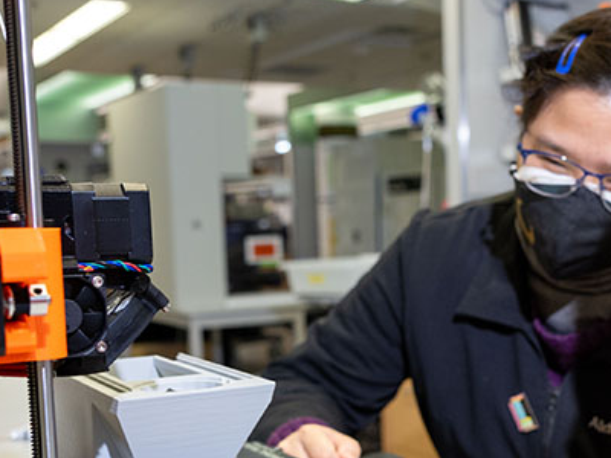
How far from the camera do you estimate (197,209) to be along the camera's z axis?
4.08 metres

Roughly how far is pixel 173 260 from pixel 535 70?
9.10ft

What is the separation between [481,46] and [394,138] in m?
1.63

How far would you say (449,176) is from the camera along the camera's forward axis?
133 inches

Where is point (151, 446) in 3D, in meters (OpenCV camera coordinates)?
(-0.12, 0.17, 0.79)

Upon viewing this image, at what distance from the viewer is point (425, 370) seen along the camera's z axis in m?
1.54

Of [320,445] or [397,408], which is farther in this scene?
[397,408]

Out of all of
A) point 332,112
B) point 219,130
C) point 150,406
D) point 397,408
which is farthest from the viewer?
point 332,112

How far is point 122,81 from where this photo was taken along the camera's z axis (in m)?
8.42

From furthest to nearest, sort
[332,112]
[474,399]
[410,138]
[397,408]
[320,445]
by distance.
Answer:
[332,112] > [410,138] > [397,408] > [474,399] > [320,445]

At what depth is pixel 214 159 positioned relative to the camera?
4.13 metres

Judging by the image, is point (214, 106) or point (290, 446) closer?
point (290, 446)

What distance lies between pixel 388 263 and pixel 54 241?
1.09 metres

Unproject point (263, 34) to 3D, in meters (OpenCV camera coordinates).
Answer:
(-0.22, -1.07, 5.75)

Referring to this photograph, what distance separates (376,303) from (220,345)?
2521mm

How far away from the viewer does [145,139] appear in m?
4.24

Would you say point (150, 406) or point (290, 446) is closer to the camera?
point (150, 406)

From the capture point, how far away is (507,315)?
1.44m

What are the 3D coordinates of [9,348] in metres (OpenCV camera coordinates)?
(-0.15, 0.06, 0.55)

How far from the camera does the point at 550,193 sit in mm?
1297

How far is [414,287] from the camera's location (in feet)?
5.13

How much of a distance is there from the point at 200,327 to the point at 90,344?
129 inches

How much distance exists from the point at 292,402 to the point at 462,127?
6.68 feet
